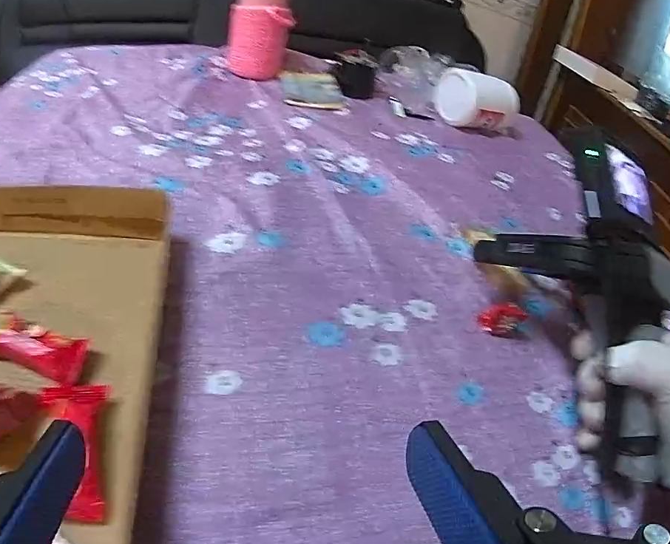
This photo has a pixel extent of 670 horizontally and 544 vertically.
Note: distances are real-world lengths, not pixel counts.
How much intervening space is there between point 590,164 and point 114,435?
0.32 meters

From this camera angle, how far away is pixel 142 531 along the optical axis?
0.17 metres

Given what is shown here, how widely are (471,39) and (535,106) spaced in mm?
358

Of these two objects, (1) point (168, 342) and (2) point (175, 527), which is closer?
(2) point (175, 527)

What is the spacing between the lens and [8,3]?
106.8 cm

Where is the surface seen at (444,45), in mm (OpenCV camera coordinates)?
(437, -836, 1519)

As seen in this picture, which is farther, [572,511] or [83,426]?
[572,511]

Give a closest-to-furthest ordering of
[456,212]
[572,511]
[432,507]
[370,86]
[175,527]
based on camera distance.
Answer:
1. [432,507]
2. [175,527]
3. [572,511]
4. [456,212]
5. [370,86]

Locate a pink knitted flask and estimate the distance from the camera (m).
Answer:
(259, 31), 0.563 m

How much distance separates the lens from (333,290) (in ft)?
1.05

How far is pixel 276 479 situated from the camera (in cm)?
20.7

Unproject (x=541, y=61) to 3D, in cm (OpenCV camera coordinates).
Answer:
(84.1, -81.3, 151.8)

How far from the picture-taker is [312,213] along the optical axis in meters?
0.38

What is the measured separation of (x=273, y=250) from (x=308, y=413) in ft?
0.44

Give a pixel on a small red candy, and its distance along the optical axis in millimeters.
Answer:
[503, 318], 325 millimeters

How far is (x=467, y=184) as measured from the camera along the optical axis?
50.2cm

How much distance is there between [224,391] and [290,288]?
0.09 metres

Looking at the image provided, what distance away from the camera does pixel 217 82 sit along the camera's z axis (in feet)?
1.89

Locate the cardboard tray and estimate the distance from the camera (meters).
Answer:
[146, 260], 0.291 meters

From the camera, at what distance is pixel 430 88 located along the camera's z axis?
64.1 centimetres
